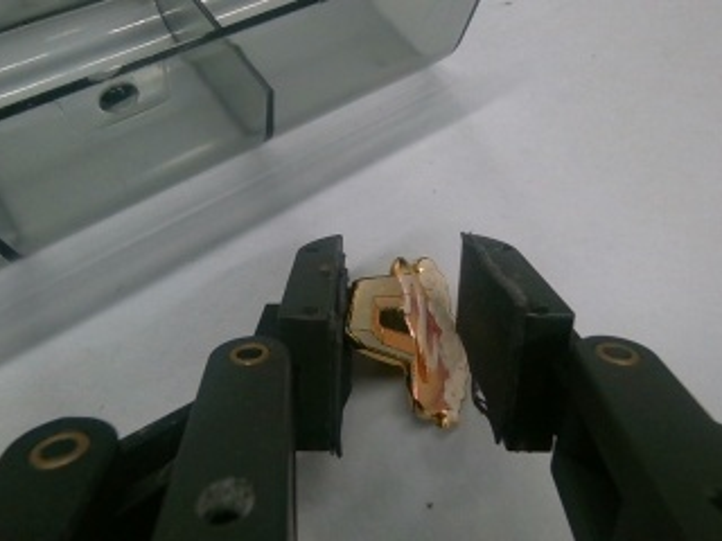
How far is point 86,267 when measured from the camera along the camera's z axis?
107mm

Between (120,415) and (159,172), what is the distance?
0.050 meters

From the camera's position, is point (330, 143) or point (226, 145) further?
point (330, 143)

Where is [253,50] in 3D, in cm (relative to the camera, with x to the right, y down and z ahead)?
(-1.9, -4.0, 8.8)

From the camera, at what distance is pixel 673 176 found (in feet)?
0.473

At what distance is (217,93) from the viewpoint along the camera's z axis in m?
0.092

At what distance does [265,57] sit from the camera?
92 millimetres

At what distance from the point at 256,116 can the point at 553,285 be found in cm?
8.2

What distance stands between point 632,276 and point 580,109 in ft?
0.181

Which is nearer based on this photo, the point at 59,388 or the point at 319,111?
the point at 59,388

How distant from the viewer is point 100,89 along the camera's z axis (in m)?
0.075

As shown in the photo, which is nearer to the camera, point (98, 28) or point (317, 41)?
point (317, 41)

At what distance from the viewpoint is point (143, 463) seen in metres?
0.060

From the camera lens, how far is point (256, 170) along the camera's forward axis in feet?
0.408

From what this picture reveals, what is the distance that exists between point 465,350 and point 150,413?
0.216 feet

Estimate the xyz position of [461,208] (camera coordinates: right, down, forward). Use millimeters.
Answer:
(26, -16, 129)

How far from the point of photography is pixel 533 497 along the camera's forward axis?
101 mm

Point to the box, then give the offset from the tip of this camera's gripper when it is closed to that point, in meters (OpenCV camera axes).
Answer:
[98, 125], offset (-0.052, -0.026, -0.031)
